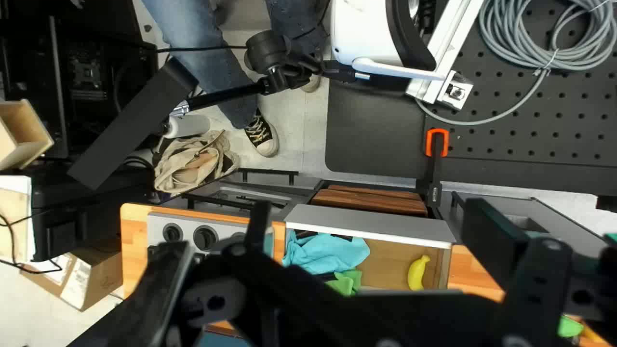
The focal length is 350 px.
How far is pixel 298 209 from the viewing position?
2.865 ft

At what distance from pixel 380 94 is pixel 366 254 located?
0.412 metres

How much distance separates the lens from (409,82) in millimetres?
476

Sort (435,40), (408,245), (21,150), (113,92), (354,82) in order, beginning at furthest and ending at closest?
1. (113,92)
2. (21,150)
3. (408,245)
4. (354,82)
5. (435,40)

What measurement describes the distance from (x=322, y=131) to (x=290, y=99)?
17.4cm

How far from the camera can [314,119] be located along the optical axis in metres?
1.336

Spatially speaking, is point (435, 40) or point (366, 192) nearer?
point (435, 40)

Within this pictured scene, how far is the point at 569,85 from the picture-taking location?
46.1 centimetres

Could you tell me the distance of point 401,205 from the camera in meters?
1.001

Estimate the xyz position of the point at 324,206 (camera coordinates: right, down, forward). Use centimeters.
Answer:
(4.1, 8.3, 90.9)

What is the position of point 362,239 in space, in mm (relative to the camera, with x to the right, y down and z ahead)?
(121, 146, 800)

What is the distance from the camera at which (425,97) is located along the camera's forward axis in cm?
47.4

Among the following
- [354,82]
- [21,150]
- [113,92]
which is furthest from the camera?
[113,92]

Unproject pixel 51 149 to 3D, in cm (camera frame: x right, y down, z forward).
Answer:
(-76.8, -7.5, 105.7)

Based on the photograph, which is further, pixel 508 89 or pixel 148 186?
pixel 148 186

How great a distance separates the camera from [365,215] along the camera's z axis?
2.833ft

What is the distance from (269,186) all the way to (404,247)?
0.539 metres

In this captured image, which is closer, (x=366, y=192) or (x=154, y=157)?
(x=366, y=192)

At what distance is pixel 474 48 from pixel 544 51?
0.273 feet

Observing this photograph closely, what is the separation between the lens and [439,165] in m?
0.498

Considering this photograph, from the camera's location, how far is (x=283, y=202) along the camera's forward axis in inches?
40.58

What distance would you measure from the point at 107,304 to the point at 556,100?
196.6cm

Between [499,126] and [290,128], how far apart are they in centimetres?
94.8
